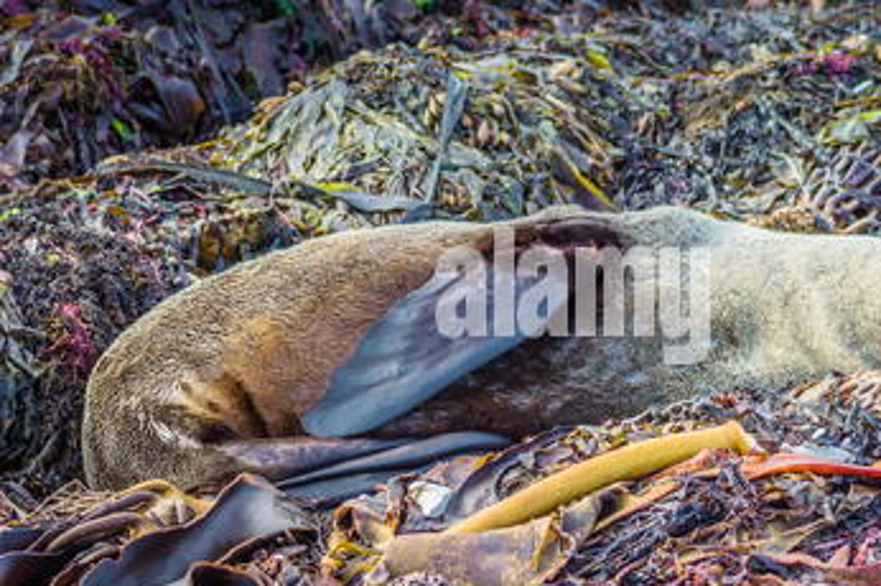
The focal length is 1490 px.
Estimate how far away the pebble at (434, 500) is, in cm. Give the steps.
Edge pixels: (411, 490), (453, 490)
Physical size ≈ 11.0 cm
Size in the image = 453 − 411 = 42 px
Distance = focal length × physical size / size in the image = 1490 × 11.0 / 42 = 390.2 cm
